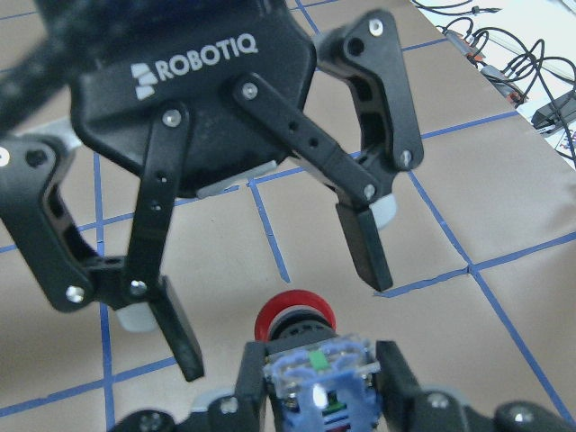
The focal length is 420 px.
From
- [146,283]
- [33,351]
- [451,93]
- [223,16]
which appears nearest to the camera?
[223,16]

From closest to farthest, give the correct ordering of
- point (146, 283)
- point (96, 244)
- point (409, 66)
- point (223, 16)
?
point (223, 16), point (146, 283), point (96, 244), point (409, 66)

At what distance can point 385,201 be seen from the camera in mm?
171

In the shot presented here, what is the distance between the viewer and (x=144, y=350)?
1.678ft

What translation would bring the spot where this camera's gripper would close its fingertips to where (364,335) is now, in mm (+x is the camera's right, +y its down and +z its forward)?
(78, 87, 348)

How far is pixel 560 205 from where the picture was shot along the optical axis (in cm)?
60.3

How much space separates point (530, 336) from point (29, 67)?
0.552 meters

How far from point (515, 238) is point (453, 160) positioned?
0.156 meters

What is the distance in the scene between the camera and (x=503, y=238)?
575 millimetres

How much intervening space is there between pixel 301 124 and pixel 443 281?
457 millimetres

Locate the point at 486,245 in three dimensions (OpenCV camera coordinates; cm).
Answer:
(26.8, 4.0, 57.1)

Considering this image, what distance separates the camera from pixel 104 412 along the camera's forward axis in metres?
0.472

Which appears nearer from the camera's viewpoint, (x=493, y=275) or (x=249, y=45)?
(x=249, y=45)

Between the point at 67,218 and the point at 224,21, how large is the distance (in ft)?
0.282

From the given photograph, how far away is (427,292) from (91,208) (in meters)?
0.509

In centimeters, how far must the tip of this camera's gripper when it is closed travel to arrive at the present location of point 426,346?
38.0

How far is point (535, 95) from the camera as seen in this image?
0.788 m

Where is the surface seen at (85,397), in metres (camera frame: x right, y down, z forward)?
(-0.236, 0.210, 0.483)

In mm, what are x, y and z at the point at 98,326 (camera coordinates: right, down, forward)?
(-244, 141, 533)

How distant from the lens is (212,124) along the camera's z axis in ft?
0.466

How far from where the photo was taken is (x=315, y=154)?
0.501ft

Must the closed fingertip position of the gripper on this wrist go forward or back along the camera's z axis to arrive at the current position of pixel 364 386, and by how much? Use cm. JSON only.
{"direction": "back", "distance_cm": 3.0}

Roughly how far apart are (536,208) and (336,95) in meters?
0.381

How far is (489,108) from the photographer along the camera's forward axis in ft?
2.389

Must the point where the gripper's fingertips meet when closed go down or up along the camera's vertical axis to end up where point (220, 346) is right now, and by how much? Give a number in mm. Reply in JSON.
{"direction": "down", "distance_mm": 101}

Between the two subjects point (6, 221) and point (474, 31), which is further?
point (474, 31)

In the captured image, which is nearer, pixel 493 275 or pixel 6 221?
pixel 6 221
